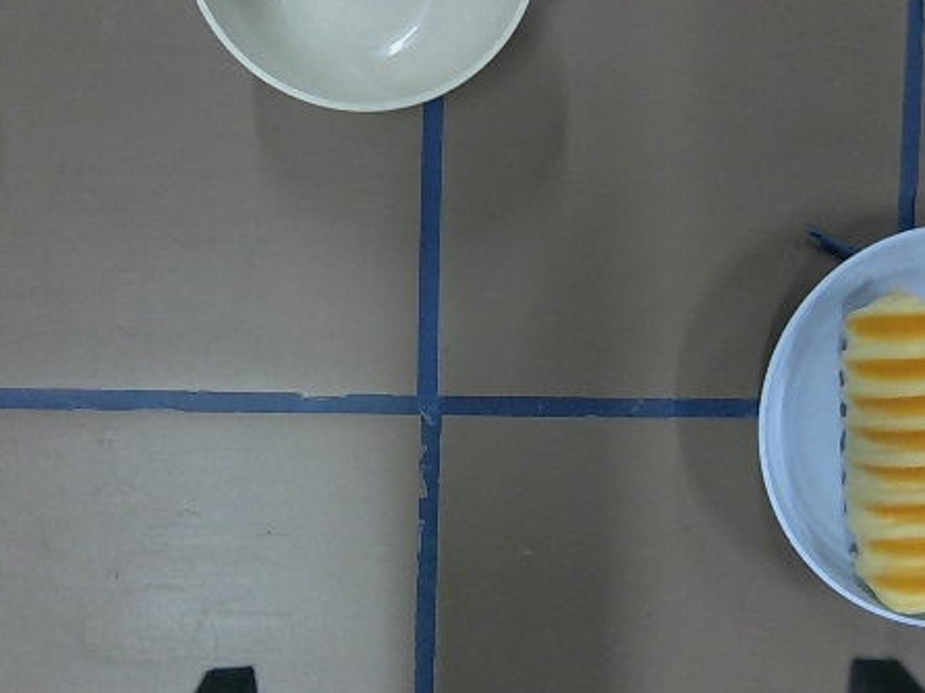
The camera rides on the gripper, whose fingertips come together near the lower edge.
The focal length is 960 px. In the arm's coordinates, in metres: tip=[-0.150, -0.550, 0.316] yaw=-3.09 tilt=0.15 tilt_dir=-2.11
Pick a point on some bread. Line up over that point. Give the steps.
Bread: pixel (919, 453)
Spot straight below the gripper: (451, 458)
Offset right in the picture ≈ 0.217 m
Offset up in the picture ≈ 0.002 m
Picture right, in the arm's axes = (cos(yaw), sin(yaw)) = (cos(-3.09), sin(-3.09)) = (-0.999, -0.052)
Picture up, in the arm's axes = (-sin(yaw), cos(yaw)) = (0.052, -0.999)
Move = offset right × picture right + offset up × picture up = 0.217 × (-0.999, -0.052) + 0.002 × (0.052, -0.999) = (-0.217, -0.013) m
Target = tip + move = (-0.150, -0.550) + (-0.217, -0.013) = (-0.367, -0.563) m
Length of the move = √((-0.217)² + (-0.013)²) = 0.217 m
Lined up to begin with (within 0.02 m)? 0.217 ≥ 0.02, so no
